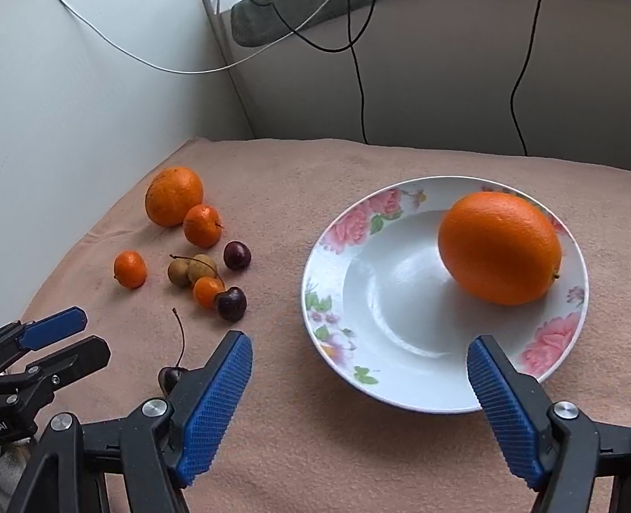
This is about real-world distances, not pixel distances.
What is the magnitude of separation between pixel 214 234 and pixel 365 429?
0.23 metres

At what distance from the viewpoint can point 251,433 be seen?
0.624 ft

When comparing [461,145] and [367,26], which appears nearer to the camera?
[367,26]

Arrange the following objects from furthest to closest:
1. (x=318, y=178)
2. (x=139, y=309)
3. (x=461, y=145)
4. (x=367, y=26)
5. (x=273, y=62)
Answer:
(x=273, y=62), (x=461, y=145), (x=367, y=26), (x=318, y=178), (x=139, y=309)

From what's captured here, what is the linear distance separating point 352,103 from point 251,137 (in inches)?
10.29

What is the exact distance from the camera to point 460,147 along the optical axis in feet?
1.49

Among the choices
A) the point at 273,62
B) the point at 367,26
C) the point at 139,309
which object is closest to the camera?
the point at 139,309

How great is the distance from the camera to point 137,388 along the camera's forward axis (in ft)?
0.77

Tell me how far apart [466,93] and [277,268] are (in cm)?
33.6

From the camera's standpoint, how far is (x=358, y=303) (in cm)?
22.3

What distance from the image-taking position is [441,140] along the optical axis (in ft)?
1.52

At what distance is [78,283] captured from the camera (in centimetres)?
36.7

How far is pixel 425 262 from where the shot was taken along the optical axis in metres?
0.24

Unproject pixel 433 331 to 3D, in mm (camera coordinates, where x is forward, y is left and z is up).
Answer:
(201, -71, -46)

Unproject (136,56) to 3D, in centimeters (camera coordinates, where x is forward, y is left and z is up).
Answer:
(41.6, 28.2, 29.5)

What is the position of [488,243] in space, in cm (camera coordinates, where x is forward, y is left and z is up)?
(16.6, -8.9, 0.7)

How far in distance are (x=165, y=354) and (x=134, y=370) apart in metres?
0.03

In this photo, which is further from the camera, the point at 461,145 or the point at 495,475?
the point at 461,145

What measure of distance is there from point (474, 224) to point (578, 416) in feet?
0.42

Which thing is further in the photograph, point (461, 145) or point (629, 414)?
point (461, 145)

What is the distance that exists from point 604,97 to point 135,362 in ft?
1.90

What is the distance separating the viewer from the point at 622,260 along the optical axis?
0.595ft

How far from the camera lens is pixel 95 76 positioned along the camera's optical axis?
14.73 inches
